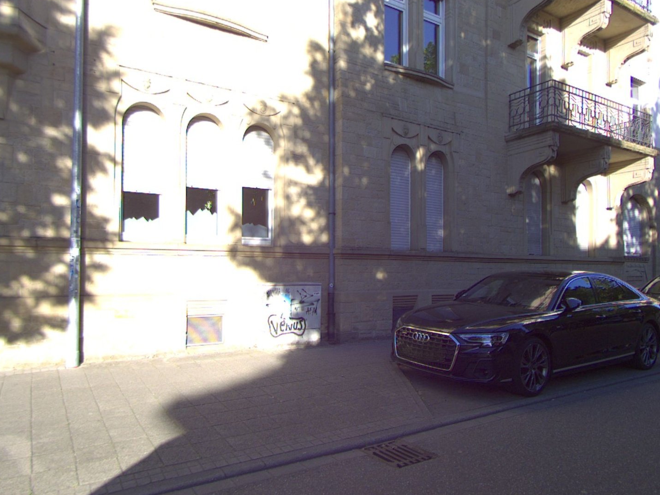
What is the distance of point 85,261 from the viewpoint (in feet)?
20.8

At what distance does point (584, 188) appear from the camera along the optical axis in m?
13.8

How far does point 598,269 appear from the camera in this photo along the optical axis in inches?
545

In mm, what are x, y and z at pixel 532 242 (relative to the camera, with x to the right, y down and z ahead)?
(5301, -108, 12450)

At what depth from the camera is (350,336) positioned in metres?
8.61

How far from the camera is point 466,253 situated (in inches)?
412

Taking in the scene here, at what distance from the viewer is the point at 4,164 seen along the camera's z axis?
5803mm

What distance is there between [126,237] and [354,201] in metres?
4.18

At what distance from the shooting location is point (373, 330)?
8910mm

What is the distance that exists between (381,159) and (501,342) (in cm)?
471

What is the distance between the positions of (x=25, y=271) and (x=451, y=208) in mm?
8253

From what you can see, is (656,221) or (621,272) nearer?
(621,272)

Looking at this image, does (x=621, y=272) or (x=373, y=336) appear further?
(x=621, y=272)

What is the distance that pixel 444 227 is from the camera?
1032 centimetres

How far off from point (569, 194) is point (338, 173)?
24.1ft

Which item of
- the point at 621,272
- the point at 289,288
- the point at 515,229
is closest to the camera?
the point at 289,288

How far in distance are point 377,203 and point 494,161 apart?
3.88m

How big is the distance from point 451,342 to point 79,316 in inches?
200

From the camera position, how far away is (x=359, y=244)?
8.83 metres

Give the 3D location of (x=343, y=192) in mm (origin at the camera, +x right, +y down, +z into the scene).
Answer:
(237, -1001, 8624)

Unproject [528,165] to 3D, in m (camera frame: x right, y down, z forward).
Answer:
(4.59, -1.82, 11.02)

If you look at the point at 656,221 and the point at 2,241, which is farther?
the point at 656,221

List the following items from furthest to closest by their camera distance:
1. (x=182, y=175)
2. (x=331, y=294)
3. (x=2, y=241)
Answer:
(x=331, y=294) → (x=182, y=175) → (x=2, y=241)
